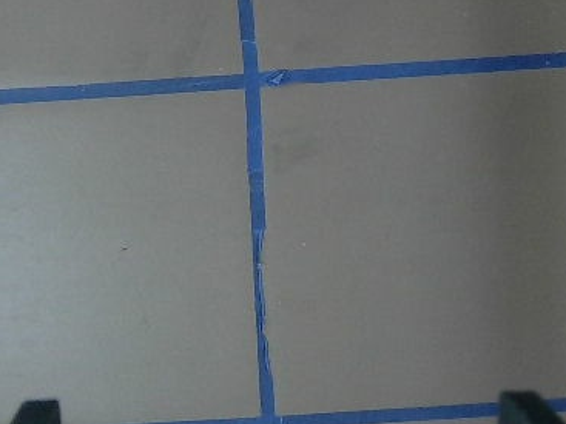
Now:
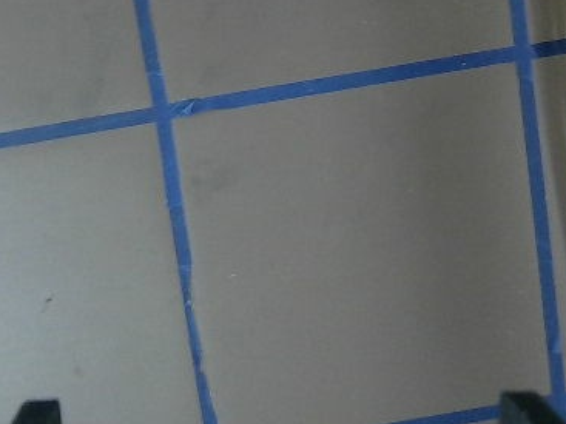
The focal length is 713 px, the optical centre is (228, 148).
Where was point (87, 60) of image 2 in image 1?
[186, 22]
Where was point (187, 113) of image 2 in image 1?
[276, 83]
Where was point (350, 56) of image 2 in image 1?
[439, 43]
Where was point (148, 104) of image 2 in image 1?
[240, 70]
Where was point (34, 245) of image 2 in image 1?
[116, 195]
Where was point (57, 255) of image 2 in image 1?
[137, 206]
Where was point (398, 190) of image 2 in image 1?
[471, 178]
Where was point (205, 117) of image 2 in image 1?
[293, 88]
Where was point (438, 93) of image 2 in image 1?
[520, 87]
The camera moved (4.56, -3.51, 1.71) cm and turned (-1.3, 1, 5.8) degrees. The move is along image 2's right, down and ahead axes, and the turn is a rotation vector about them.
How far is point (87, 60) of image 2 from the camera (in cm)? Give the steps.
Match in image 1: (186, 22)
Lens distortion: small
With the camera's turn undone = (186, 22) rotated by (1.3, -1, -5.8) degrees = (160, 11)
Shift in x = 160 - 87 = 73 px
Pixels from centre = 160 - 228 = -68 px
Depth = (focal length × move right - pixels from centre × move ahead) / shift = (713 × 4.56 - (-68) × 1.71) / 73 = (3251.28 - (-116.28)) / 73 = 3367.56 / 73 = 46.1 cm
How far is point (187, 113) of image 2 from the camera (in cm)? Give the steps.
Match in image 1: (276, 83)
Lens distortion: small
With the camera's turn undone = (276, 83) rotated by (1.3, -1, -5.8) degrees = (256, 63)
Shift in x = 256 - 187 = 69 px
Pixels from centre = 256 - 228 = 28 px
Depth = (focal length × move right - pixels from centre × move ahead) / shift = (713 × 4.56 - 28 × 1.71) / 69 = (3251.28 - 47.88) / 69 = 3203.4 / 69 = 46.4 cm
